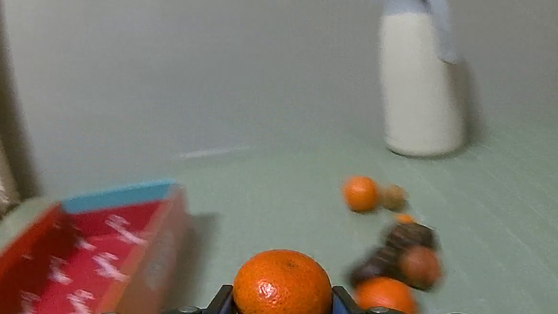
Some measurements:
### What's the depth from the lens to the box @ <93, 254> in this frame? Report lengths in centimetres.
Somewhere near 37.1 cm.

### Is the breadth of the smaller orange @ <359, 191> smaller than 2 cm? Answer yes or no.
No.

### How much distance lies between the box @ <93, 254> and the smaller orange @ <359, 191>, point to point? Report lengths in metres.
Straight line: 0.308 m.

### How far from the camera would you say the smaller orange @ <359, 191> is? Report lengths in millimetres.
371 mm from the camera.

